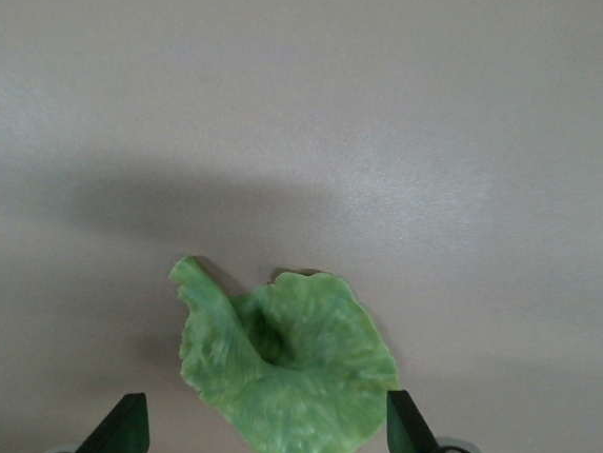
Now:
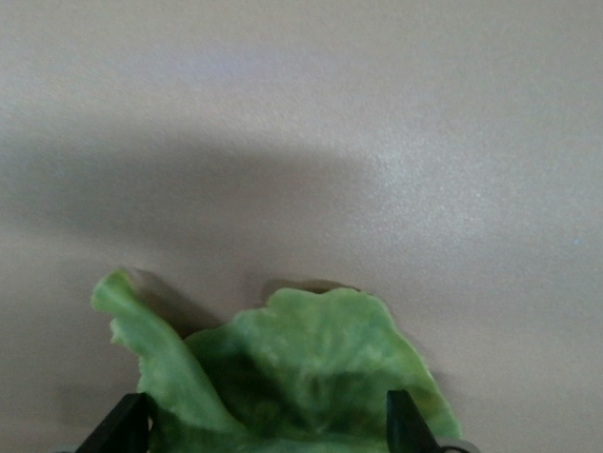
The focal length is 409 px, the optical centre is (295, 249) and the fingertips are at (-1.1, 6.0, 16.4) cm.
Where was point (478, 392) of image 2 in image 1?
[408, 340]
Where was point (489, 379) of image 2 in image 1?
[415, 332]
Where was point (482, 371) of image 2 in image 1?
[410, 327]
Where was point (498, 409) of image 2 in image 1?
[421, 351]
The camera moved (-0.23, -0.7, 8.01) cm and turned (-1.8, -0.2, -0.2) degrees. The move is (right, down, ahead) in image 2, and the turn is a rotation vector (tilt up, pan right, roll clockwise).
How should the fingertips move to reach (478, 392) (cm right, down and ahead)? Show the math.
In image 1: (408, 340)
Lens distortion: small
Corrected for the turn = (408, 340) rotated by (1.8, 0.2, 0.2) degrees = (409, 327)
Shift in x = 409 − 478 = -69 px
Pixels from centre = 409 − 295 = 114 px
Depth = (focal length × move right − pixels from centre × move ahead) / shift = (409 × (-0.23) − 114 × 8.01) / (-69) = (-94.07 − 913.14) / (-69) = -1007.21 / (-69) = 14.6 cm
Right of the camera = (x − centre x) × depth / focal length = (478 − 295) × 14.6 / 409 = 6.5 cm
Down from the camera = (y − centre y) × depth / focal length = (392 − 249) × 14.6 / 409 = 5.1 cm
From the fingertips = (right, down, depth) − fingertips = (6.5, 5.1, 14.6) − (-1.1, 6.0, 16.4) = (7.6, -0.9, -1.8) cm
Between the fingers? no
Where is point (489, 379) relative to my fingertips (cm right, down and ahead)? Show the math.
In image 1: (415, 332)
Lens distortion: small
Corrected for the turn = (415, 332) rotated by (1.8, 0.2, 0.2) degrees = (416, 319)
Shift in x = 416 − 489 = -73 px
Pixels from centre = 416 − 295 = 121 px
Depth = (focal length × move right − pixels from centre × move ahead) / shift = (409 × (-0.23) − 121 × 8.01) / (-73) = (-94.07 − 969.21) / (-73) = -1063.28 / (-73) = 14.6 cm
Right of the camera ≈ 7.0 cm
Down from the camera ≈ 4.7 cm
From the fingertips = (right, down, depth) − fingertips = (7.0, 4.7, 14.6) − (-1.1, 6.0, 16.4) = (8.1, -1.3, -1.8) cm
Between the fingers? no
